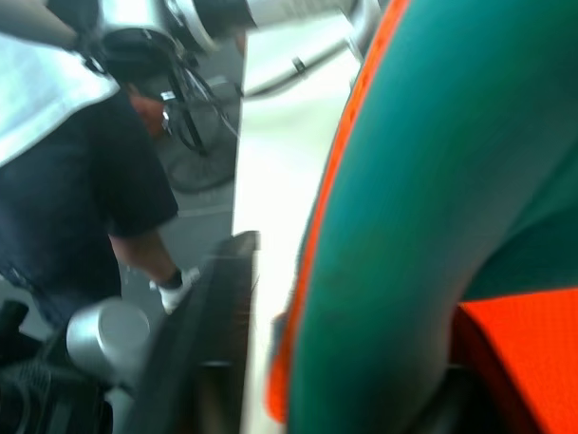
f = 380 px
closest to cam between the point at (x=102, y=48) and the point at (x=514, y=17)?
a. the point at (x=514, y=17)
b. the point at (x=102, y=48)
a
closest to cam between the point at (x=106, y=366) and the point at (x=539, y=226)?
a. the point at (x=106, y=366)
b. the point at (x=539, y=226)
b
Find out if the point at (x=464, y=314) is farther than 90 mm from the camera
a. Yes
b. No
b
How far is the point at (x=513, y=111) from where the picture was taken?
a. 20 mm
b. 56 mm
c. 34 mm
b
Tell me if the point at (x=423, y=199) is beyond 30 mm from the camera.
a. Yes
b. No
a
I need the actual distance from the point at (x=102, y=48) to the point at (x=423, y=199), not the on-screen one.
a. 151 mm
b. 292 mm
b
